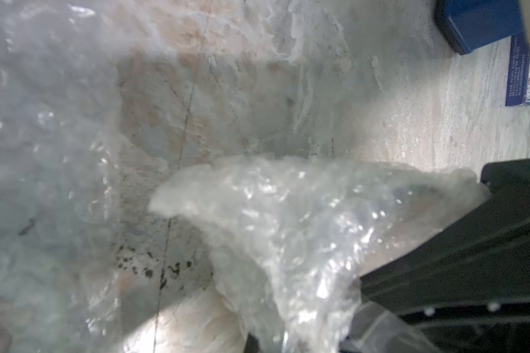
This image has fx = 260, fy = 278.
[request] For the next grasp on the blue box at (478, 3), shift left or shift right? Reply in plain English.
[reply] With the gripper as reference, the blue box at (478, 3) sits to the right.
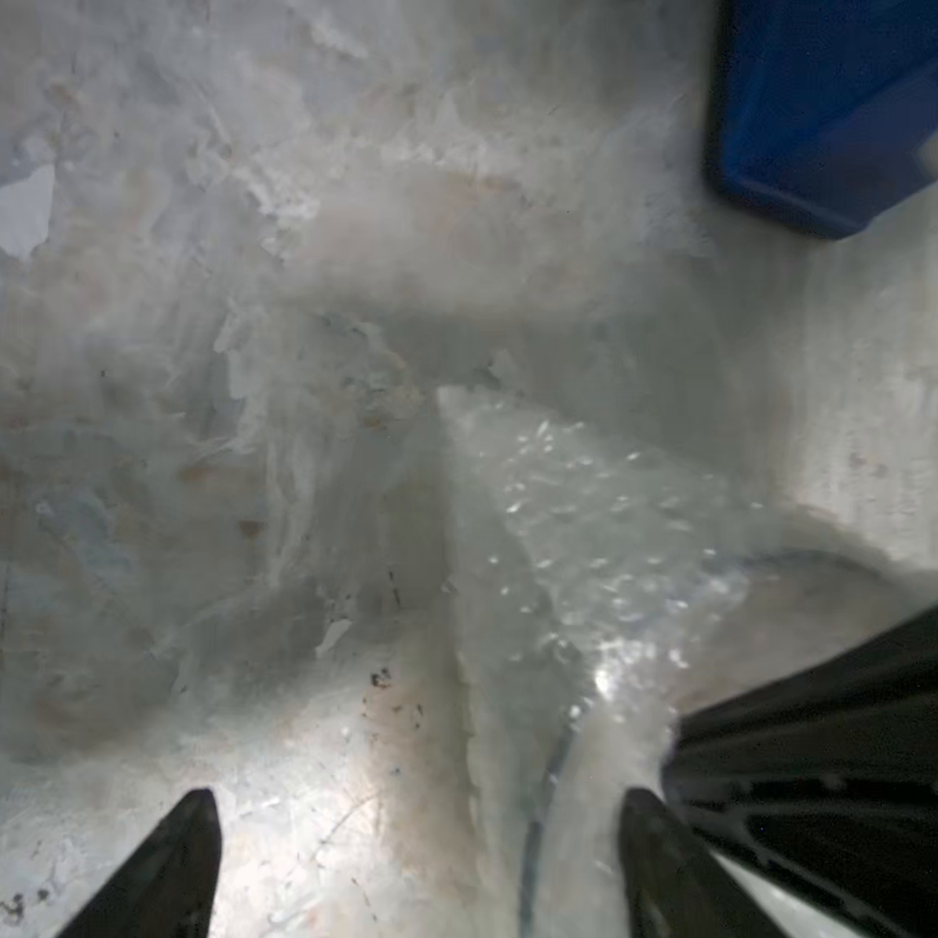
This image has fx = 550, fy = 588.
[request] For the next grasp on the blue box at (829, 108), shift left or shift right? Reply in plain English.
[reply] With the gripper as reference, the blue box at (829, 108) sits to the right.
